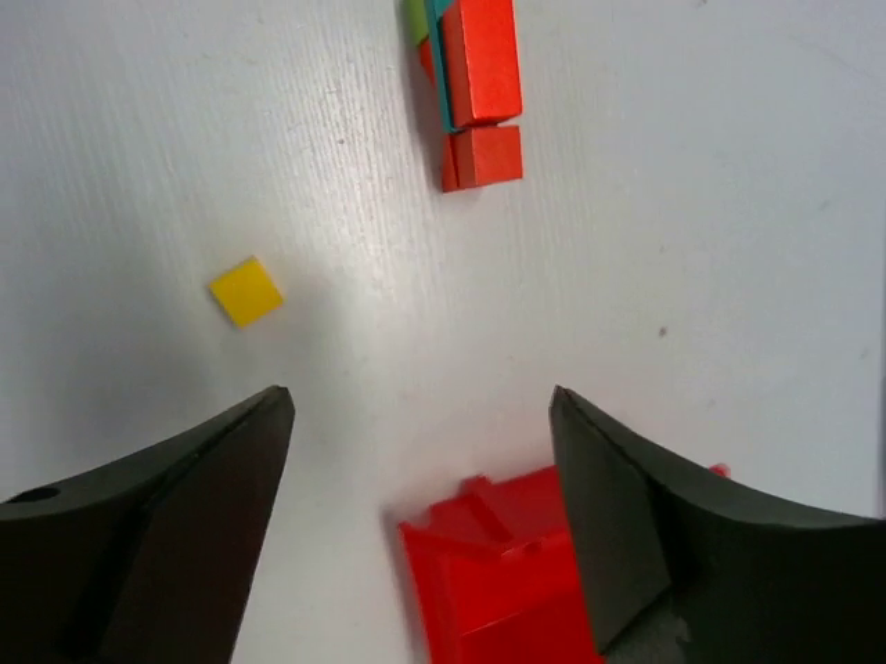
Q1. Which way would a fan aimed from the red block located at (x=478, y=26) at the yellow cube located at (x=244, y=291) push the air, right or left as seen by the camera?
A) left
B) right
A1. A

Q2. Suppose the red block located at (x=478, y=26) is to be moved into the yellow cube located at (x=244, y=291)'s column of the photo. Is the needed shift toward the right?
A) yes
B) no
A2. B

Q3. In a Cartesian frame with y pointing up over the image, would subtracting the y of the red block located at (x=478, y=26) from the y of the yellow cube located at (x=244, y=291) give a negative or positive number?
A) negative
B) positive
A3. A

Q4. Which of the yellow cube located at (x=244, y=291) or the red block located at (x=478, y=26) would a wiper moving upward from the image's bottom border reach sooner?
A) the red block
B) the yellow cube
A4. B

